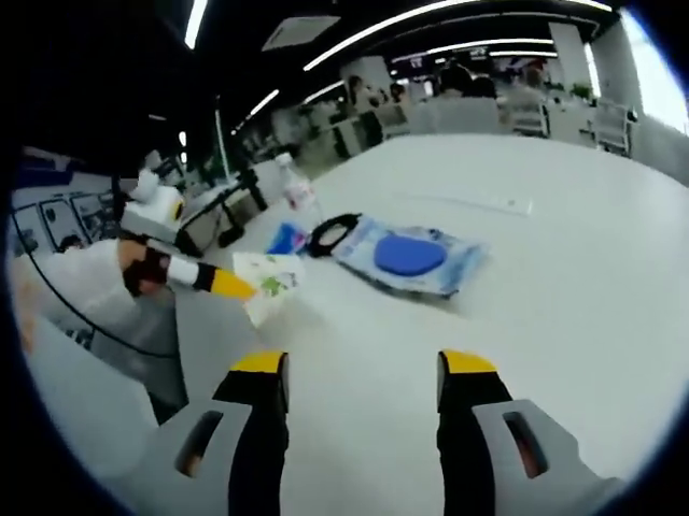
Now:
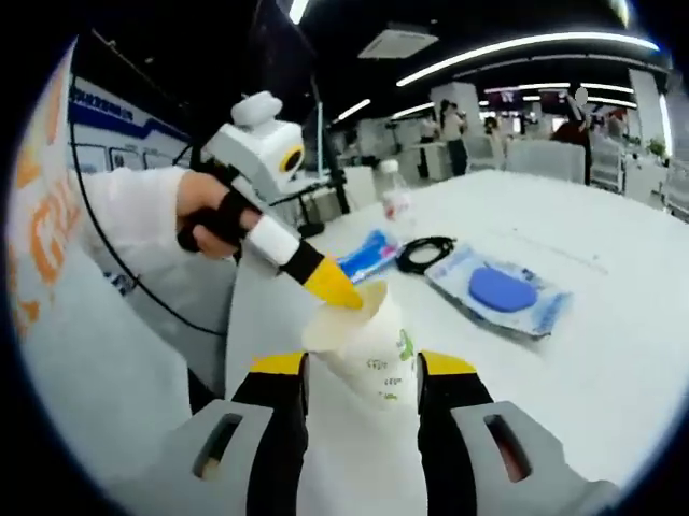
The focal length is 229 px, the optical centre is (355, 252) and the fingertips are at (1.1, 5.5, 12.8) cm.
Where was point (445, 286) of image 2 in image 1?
[351, 263]
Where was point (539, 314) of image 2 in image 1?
[449, 272]
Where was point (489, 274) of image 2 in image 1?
[394, 242]
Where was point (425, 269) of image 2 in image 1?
[332, 249]
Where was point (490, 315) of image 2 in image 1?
[397, 282]
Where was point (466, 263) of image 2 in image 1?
[370, 236]
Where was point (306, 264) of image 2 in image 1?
[208, 279]
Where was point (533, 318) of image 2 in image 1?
[441, 277]
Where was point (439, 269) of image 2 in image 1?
[345, 247]
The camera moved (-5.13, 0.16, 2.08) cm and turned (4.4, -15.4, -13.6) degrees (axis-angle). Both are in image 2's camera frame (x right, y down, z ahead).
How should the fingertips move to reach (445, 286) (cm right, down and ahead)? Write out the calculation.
In image 1: (351, 263)
Lens distortion: too large to triangulate
Depth ≈ 30.4 cm
Right of the camera ≈ 12.7 cm
Down from the camera ≈ 4.9 cm
From the fingertips = (right, down, depth) - fingertips = (12.7, 4.9, 30.4) - (1.1, 5.5, 12.8) = (11.6, -0.6, 17.6) cm
Between the fingers? no
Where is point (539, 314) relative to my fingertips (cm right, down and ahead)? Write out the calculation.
In image 1: (449, 272)
Lens distortion: too large to triangulate
Depth ≈ 19.7 cm
Right of the camera ≈ 21.8 cm
Down from the camera ≈ 7.4 cm
From the fingertips = (right, down, depth) - fingertips = (21.8, 7.4, 19.7) - (1.1, 5.5, 12.8) = (20.7, 1.9, 6.9) cm
Between the fingers? no
